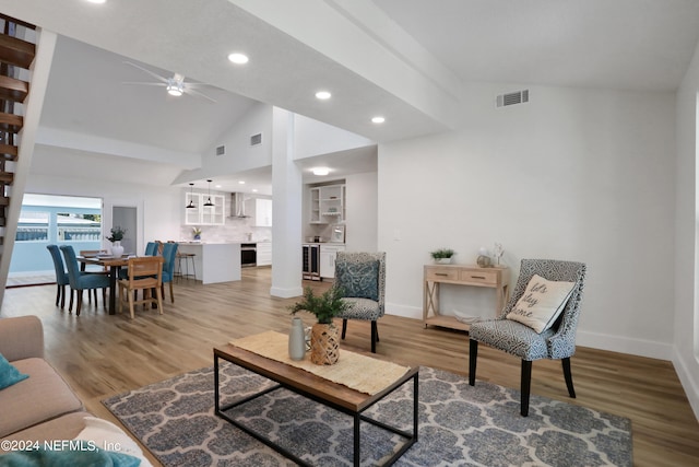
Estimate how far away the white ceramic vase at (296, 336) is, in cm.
214.8
